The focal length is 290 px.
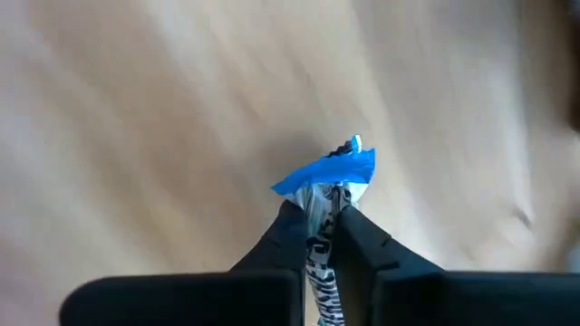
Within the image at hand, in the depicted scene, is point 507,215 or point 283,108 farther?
point 507,215

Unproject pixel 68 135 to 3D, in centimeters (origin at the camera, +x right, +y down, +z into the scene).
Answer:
(-8.3, -1.0, 10.6)

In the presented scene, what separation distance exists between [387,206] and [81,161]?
12.1 centimetres

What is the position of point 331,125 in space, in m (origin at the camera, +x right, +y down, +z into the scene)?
(0.013, -0.013, 0.104)

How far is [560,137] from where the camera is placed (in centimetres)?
10.5

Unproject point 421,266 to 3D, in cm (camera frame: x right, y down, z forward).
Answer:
(2.6, 2.2, 6.1)

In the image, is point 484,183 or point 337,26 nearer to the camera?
point 337,26

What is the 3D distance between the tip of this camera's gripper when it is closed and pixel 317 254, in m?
0.019

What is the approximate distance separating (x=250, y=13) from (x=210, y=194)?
68mm

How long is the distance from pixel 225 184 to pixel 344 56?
0.211 ft

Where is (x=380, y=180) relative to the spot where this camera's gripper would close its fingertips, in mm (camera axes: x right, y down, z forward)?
(22, -12, 5)

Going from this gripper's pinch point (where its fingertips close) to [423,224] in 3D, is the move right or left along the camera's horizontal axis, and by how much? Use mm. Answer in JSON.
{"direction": "right", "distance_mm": 44}

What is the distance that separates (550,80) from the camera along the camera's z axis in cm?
9.6

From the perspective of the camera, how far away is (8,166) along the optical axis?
11.2 centimetres

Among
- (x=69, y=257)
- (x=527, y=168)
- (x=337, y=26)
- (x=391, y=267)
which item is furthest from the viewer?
(x=69, y=257)

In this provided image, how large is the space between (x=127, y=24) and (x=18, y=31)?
1.34 inches

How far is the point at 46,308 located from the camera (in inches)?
5.87

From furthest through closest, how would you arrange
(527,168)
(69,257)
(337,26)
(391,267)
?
(69,257)
(527,168)
(337,26)
(391,267)

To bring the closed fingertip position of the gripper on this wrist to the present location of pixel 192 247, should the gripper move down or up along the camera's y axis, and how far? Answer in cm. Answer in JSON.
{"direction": "down", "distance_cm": 1.9}

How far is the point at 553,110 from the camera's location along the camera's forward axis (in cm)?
10.1

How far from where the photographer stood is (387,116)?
4.04 inches

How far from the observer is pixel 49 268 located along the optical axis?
0.136 m

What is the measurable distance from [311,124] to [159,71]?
53mm

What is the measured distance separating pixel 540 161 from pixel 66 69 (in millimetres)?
171

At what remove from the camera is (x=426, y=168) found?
112 mm

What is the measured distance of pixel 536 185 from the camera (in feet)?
0.378
